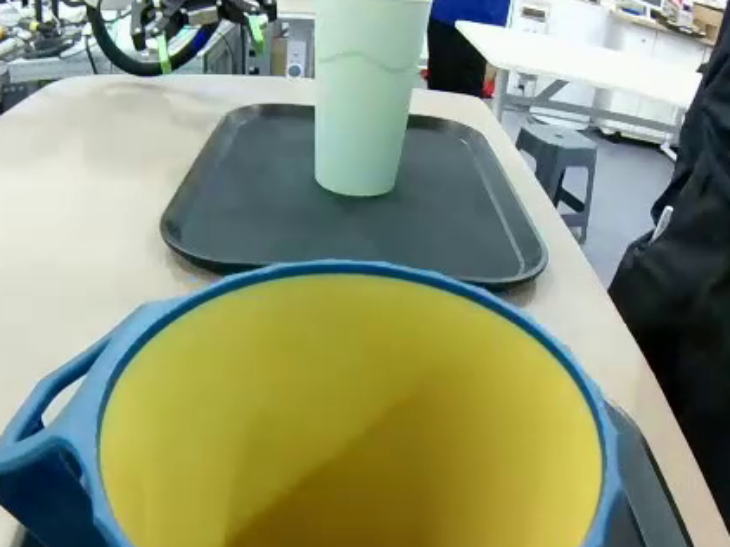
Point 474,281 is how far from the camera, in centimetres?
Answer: 39.3 centimetres from the camera.
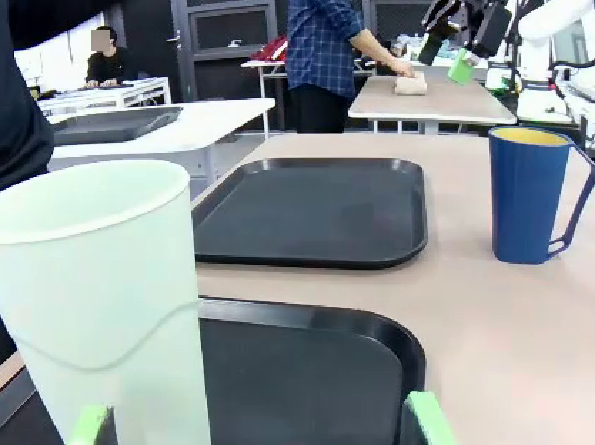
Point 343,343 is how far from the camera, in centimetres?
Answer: 34.8 centimetres from the camera.
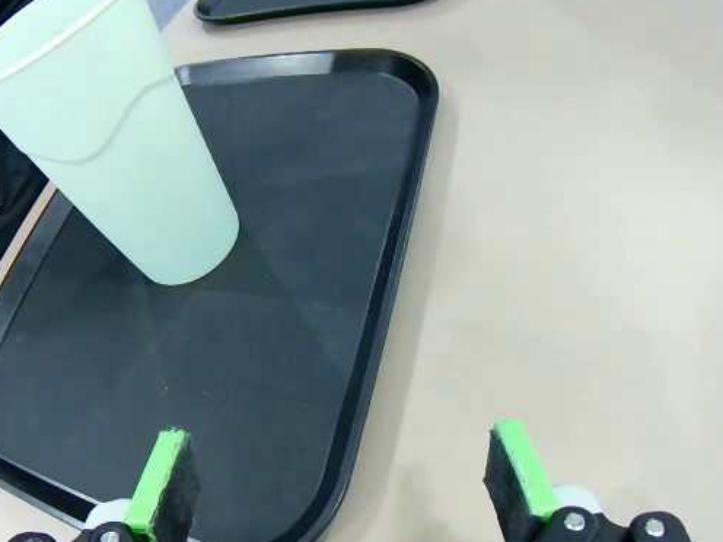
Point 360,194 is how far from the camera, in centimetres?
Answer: 29.2 centimetres from the camera.
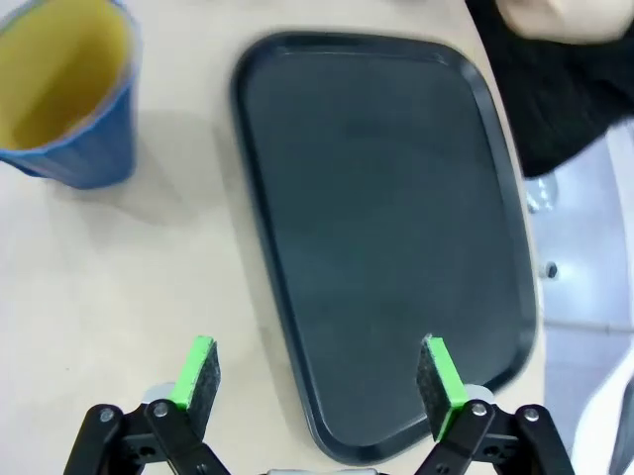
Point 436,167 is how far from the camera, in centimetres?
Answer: 30.4 centimetres from the camera.
